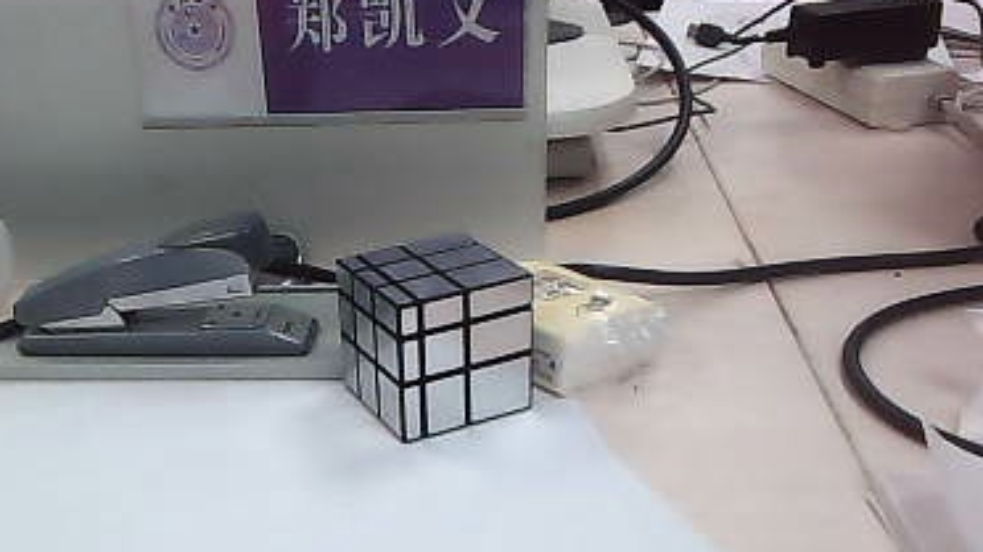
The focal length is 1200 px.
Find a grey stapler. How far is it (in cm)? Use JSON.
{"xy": [173, 297], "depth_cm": 53.0}
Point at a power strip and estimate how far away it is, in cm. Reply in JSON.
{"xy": [883, 96], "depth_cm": 75.2}
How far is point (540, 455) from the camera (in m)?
0.446
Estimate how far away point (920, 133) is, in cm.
74.6
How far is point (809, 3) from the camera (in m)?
0.769
